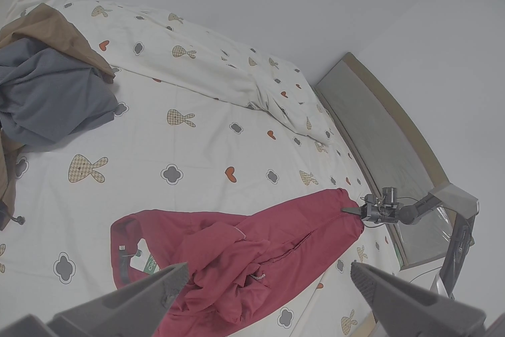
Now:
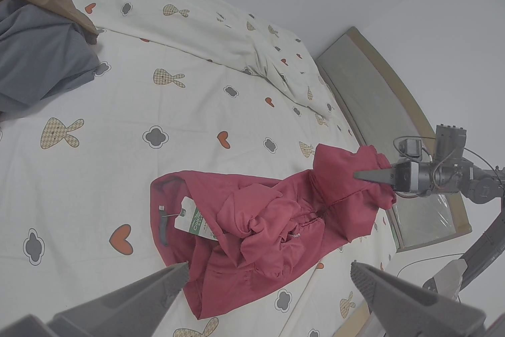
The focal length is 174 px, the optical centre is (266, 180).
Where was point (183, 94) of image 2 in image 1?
[194, 133]
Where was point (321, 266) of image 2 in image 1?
[321, 286]
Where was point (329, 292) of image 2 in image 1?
[330, 310]
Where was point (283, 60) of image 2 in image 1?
[283, 93]
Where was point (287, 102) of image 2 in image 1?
[288, 133]
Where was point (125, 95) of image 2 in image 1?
[143, 135]
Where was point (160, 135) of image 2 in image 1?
[176, 172]
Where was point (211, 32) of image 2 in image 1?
[217, 72]
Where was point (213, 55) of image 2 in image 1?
[219, 93]
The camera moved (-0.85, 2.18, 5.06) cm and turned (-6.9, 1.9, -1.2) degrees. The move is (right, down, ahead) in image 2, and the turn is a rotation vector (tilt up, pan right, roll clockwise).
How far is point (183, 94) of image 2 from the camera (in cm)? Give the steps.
Same point in image 1: (194, 133)
Lens distortion: too large to triangulate
Depth ≈ 35.7 cm
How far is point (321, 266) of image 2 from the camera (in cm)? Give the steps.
Same point in image 1: (321, 286)
Lens distortion: too large to triangulate
Depth ≈ 39.3 cm
